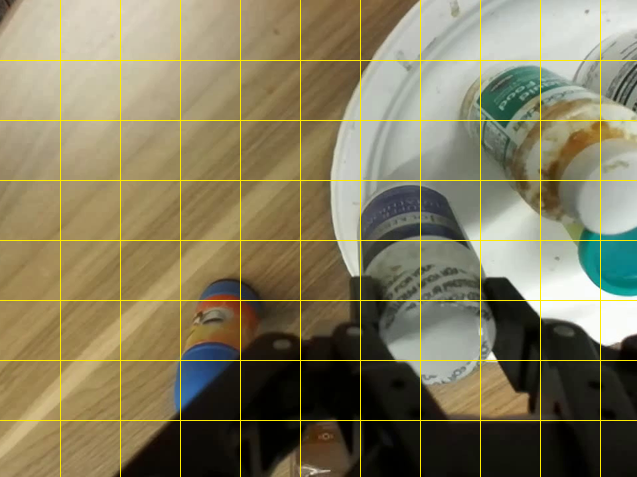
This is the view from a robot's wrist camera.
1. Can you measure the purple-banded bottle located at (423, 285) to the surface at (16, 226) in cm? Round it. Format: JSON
{"estimate_cm": 21}
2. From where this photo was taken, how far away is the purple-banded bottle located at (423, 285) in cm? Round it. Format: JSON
{"estimate_cm": 15}
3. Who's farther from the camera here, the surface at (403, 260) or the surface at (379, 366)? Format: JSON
{"estimate": "surface at (403, 260)"}
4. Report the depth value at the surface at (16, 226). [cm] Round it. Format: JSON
{"estimate_cm": 25}
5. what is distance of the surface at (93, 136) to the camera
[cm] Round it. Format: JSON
{"estimate_cm": 23}
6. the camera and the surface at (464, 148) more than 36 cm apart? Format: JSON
{"estimate": false}
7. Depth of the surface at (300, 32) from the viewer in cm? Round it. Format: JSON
{"estimate_cm": 20}
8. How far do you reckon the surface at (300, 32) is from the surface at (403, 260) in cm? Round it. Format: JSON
{"estimate_cm": 11}
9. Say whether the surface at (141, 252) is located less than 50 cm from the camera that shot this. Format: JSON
{"estimate": true}
